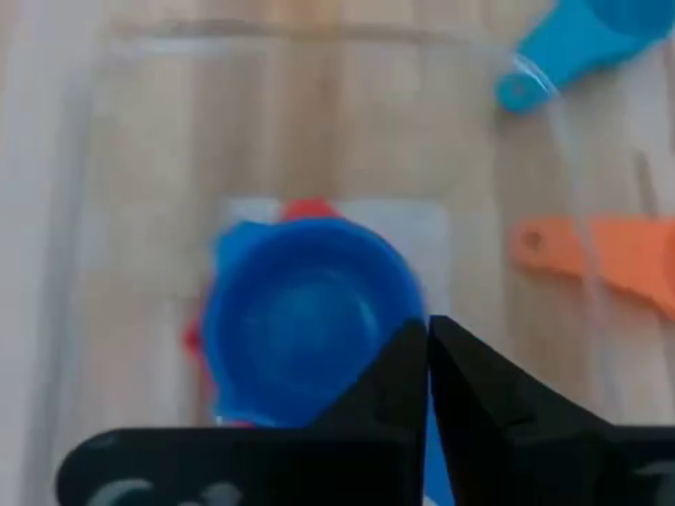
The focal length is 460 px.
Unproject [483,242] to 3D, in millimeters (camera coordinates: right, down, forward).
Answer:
(81, -6, 246)

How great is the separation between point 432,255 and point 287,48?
0.147m

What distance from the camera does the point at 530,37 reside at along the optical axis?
0.263 m

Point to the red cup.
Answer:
[305, 211]

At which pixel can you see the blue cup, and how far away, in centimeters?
(305, 316), 19.9 centimeters

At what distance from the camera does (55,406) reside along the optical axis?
0.713ft

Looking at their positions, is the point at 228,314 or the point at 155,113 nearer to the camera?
the point at 228,314

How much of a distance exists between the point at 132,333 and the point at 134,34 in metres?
0.167

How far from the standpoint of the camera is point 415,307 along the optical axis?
0.601 ft

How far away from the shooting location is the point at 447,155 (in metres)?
0.258

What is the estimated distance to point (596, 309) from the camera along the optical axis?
23.8 centimetres

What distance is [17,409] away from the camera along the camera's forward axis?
0.216m

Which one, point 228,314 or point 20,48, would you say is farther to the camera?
point 20,48

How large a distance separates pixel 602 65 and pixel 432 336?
10.97 inches

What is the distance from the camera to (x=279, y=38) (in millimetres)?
272

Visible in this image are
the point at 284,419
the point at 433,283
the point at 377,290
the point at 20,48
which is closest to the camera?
the point at 284,419

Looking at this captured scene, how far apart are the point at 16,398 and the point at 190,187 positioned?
0.405 feet

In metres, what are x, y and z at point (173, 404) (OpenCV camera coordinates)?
(-0.076, 0.071, 0.219)

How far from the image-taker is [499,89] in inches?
10.56
